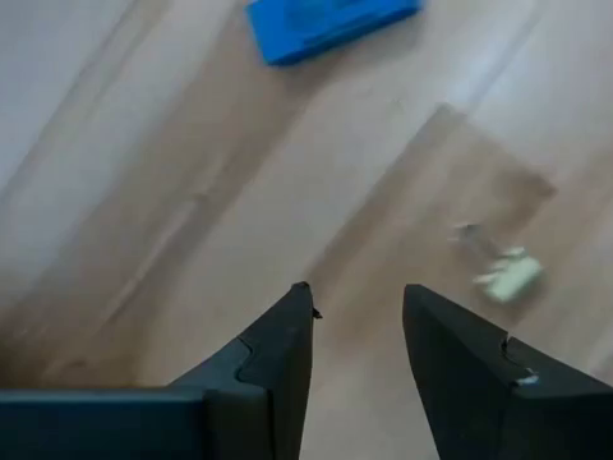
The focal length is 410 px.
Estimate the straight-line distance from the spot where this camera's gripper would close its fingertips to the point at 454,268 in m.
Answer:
0.036

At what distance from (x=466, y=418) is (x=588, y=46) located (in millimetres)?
114

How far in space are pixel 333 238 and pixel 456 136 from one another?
0.049 metres

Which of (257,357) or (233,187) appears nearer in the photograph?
(257,357)

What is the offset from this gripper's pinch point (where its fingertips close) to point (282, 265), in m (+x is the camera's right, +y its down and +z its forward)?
(-0.023, -0.009, 0.025)

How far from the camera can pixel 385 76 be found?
0.127 m

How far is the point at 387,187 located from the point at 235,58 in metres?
0.063

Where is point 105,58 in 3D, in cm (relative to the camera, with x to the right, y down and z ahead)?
(-6.6, -5.6, 13.8)

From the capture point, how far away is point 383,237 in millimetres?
129

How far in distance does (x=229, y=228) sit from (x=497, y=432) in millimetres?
97

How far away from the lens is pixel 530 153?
122 millimetres

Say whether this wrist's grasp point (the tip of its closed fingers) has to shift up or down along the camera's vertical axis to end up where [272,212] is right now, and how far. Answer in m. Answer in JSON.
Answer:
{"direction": "up", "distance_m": 0.026}

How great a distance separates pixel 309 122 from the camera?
5.13 inches

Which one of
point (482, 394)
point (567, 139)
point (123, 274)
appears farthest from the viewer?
point (123, 274)

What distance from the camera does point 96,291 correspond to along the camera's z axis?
0.142m

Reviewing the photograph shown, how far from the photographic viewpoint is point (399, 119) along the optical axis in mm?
127

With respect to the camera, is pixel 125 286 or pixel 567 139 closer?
pixel 567 139

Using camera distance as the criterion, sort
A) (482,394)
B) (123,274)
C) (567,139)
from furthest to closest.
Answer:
(123,274)
(567,139)
(482,394)

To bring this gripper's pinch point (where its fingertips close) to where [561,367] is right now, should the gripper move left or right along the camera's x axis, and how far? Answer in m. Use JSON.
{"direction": "right", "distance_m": 0.025}

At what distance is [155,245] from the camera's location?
139mm

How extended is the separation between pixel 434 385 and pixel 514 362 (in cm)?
2.4

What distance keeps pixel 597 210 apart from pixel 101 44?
16.5 centimetres

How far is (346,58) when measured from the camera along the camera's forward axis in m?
0.128

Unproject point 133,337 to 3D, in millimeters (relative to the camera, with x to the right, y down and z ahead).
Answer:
(-58, 36, 141)

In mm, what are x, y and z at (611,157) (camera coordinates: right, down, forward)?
(91, -22, 119)

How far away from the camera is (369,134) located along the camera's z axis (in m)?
0.128
